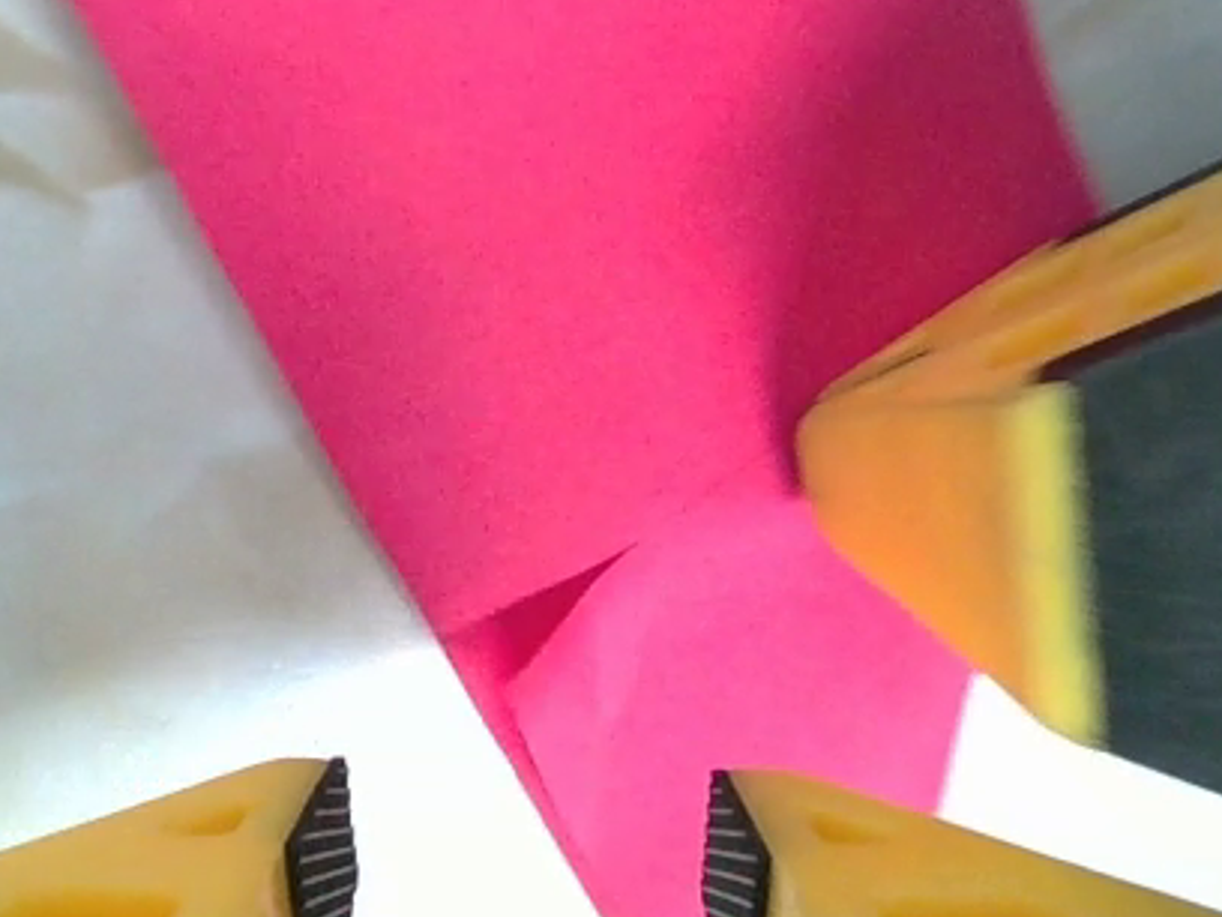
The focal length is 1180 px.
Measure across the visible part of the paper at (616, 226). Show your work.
Physical size ≈ 9.4 cm
Edge pixels: (303, 404), (1017, 0)
Size in the image = √((1017 - 303)² + (404 - 0)²) = 820 px
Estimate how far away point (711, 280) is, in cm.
13.1
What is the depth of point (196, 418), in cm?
11.9
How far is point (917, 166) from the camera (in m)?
0.136
